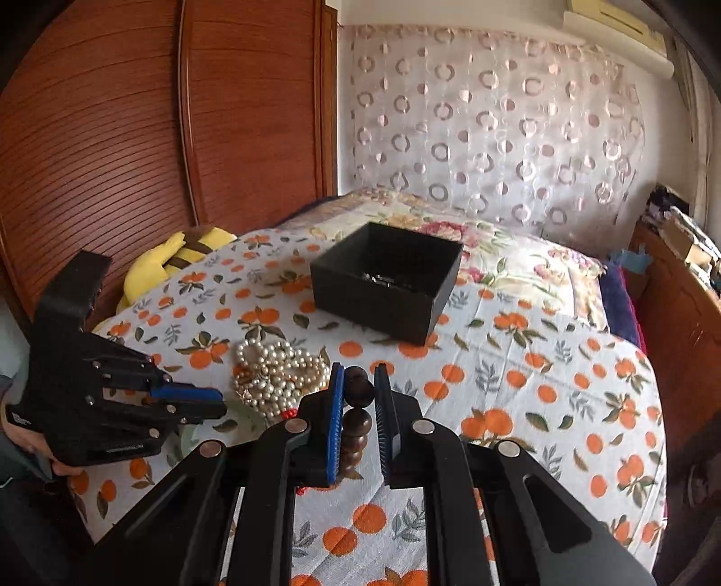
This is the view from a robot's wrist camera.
What's the distance from my viewpoint to the box at (383, 289)?
(1) 34.4 cm
(2) 23.8 cm
2

Could you work out the distance between the box at (383, 289) and the yellow plush toy at (180, 257)?
(1) 7.2 cm
(2) 14.2 cm
(3) 55.6 cm
(4) 28.1 cm
3

What is the distance between the spot at pixel (157, 121) and the spot at pixel (444, 240), measured point to point?
(1) 163.6 cm
(2) 91.3 cm
2

need distance the spot at pixel (345, 106) to the spot at pixel (339, 486)
(1) 152.1 cm
(2) 400.0 cm
(3) 246.6 cm
3

Estimate the distance from the camera to the yellow plush toy at (180, 257).
(1) 55.6 cm
(2) 214.2 cm
(3) 109.2 cm
1

When you look at this picture and think about how far things are from the camera, which would you say is nearer, the spot at pixel (157, 121) or the spot at pixel (345, 106)?
(1) the spot at pixel (157, 121)
(2) the spot at pixel (345, 106)
1

What depth does the camera see the spot at pixel (395, 294) at?
(1) 3.5 cm
(2) 12.5 cm
(3) 23.4 cm
(4) 6.7 cm
3

How much more distant from the viewpoint is the spot at pixel (444, 240) than the spot at pixel (339, 486)?
(1) 15.6 cm
(2) 9.0 cm
1

